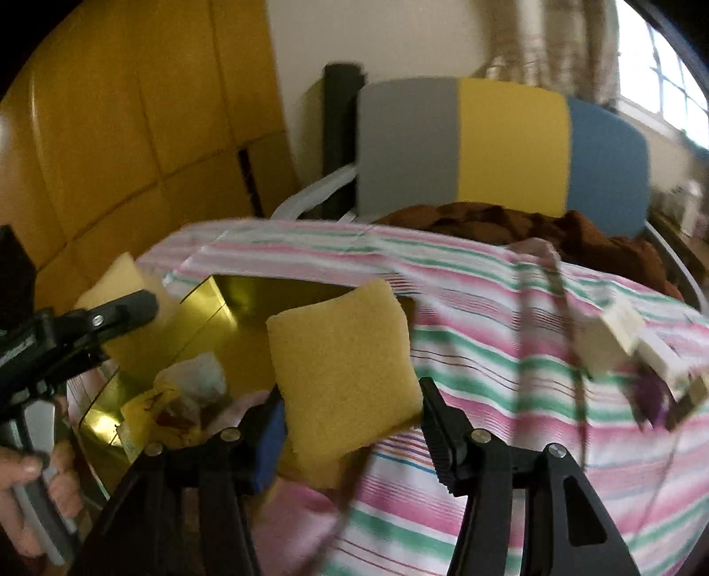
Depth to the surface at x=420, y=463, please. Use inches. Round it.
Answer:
7 in
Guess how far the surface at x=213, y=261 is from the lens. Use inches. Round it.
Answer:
18 in
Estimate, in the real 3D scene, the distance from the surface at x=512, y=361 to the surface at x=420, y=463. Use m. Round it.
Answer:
0.14 m
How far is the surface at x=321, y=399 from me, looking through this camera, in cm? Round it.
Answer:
9 cm
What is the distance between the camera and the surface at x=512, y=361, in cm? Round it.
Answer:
23 cm
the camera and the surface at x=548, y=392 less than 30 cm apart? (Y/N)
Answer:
Y
